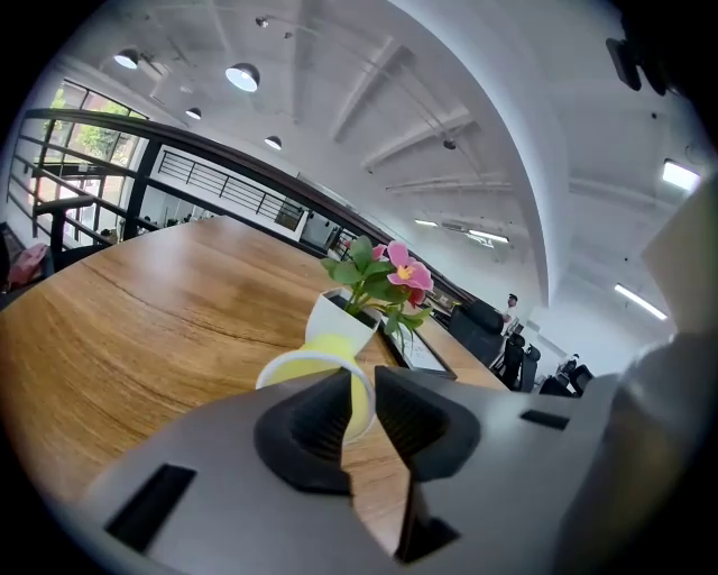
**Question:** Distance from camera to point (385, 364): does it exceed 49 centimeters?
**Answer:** No

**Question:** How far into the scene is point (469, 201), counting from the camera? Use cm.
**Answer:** 345.5

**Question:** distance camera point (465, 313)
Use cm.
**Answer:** 117.8

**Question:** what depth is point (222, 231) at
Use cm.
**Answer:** 32.2

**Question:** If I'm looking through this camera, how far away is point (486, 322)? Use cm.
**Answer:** 108.5

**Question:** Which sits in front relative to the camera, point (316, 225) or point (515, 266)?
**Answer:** point (515, 266)

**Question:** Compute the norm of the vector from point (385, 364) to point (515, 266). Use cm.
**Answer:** 527.8

